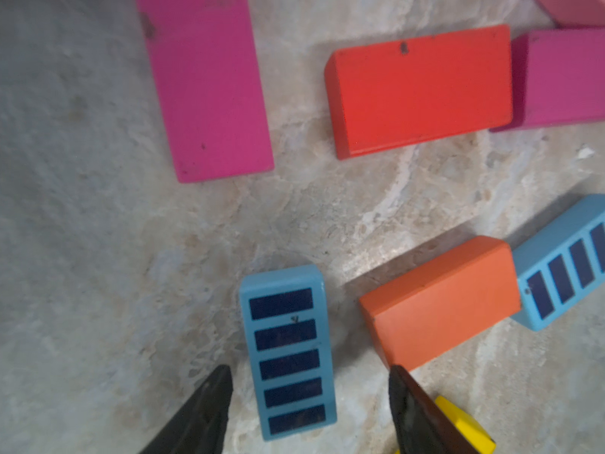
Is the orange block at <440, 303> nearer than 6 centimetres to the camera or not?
No.

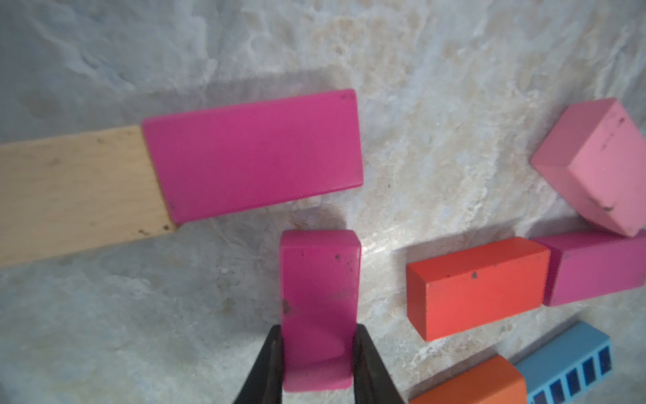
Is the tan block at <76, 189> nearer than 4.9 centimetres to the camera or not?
No.

